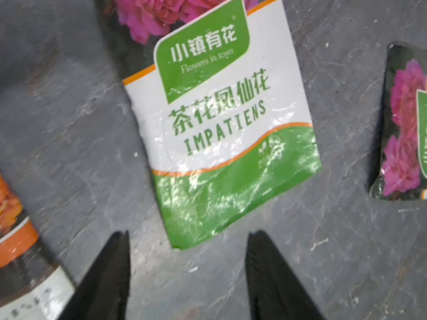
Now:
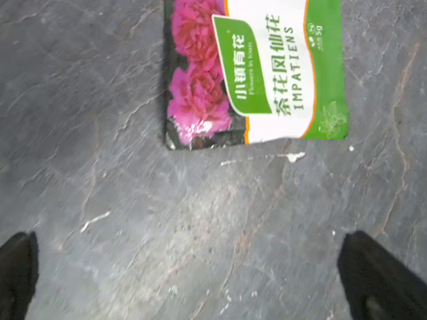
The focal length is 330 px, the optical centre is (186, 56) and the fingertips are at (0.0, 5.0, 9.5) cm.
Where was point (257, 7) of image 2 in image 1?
out of view
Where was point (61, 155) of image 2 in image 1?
[307, 192]
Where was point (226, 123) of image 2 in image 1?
[416, 183]
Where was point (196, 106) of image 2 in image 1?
[400, 168]
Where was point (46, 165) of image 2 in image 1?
[298, 199]
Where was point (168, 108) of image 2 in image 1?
[381, 166]
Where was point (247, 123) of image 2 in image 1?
out of view
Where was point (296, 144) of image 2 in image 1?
out of view
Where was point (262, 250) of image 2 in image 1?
[412, 280]
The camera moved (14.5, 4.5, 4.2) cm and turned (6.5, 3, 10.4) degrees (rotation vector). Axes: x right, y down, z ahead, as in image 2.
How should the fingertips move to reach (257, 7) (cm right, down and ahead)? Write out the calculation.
In image 1: out of view, so can't triangulate
Depth by eye ≈ 22.7 cm
Right of the camera ≈ 4.9 cm
Down from the camera ≈ -3.1 cm
Offset = (right, down, depth) - fingertips = (4.9, -3.1, 22.7) - (0.0, 5.0, 9.5) = (4.9, -8.1, 13.2) cm
Would closing now pinch that exact spot? no
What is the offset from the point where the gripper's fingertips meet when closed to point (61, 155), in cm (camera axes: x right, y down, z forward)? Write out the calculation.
In image 1: (307, 192)
Lens distortion: small
Without the rotation = (307, 192) rotated by (-6.5, -3, -10.4) degrees = (320, 211)
Parallax in x = 320 - 61 = 259 px
Pixels from centre = 320 - 186 = 134 px
Depth = (focal length * move right - pixels from centre * move ahead) / parallax = (330 * 14.5 - 134 * 4.2) / 259 = (4785 - 562.8) / 259 = 4222.2 / 259 = 16.3 cm
Right of the camera ≈ -6.2 cm
Down from the camera ≈ 4.6 cm
Offset = (right, down, depth) - fingertips = (-6.2, 4.6, 16.3) - (0.0, 5.0, 9.5) = (-6.2, -0.4, 6.8) cm
Would closing now pinch that exact spot? no
